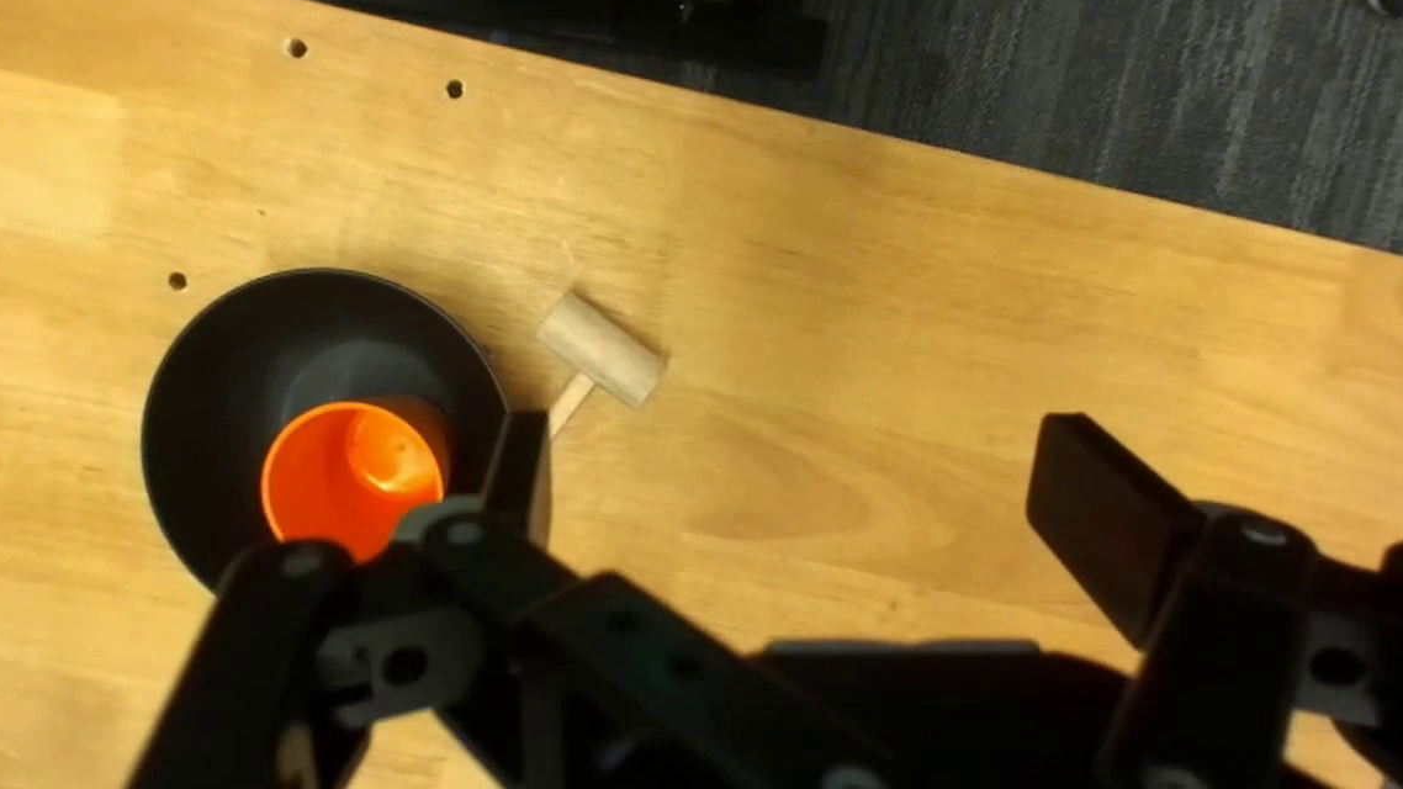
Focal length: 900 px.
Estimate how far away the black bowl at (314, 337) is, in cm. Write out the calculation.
True size ≈ 17.0 cm
Edges: (143, 467), (476, 346)
Apparent size = √((476 − 143)² + (467 − 346)²) = 354 px
Depth = focal length × true size / apparent size = 900 × 17.0 / 354 = 43.2 cm
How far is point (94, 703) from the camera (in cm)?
50.9
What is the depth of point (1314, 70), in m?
1.20
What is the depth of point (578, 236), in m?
0.46
